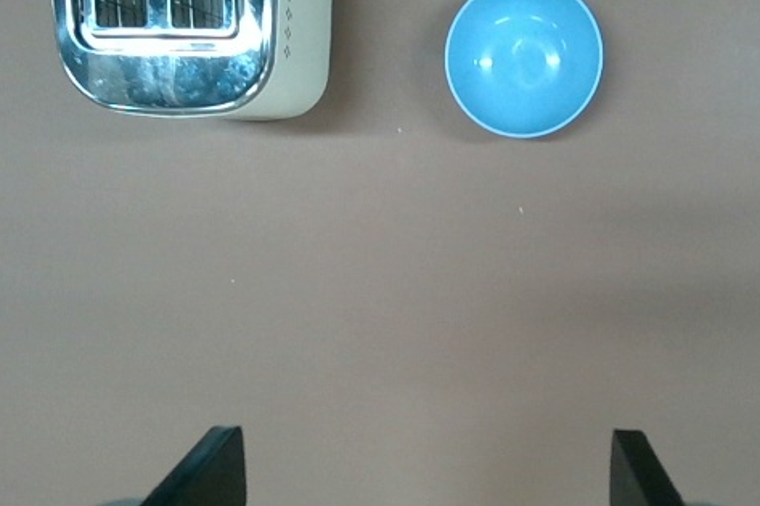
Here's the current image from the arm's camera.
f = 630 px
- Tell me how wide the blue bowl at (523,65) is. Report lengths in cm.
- ~13.7 cm
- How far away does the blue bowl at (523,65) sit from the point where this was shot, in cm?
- ~57.4 cm
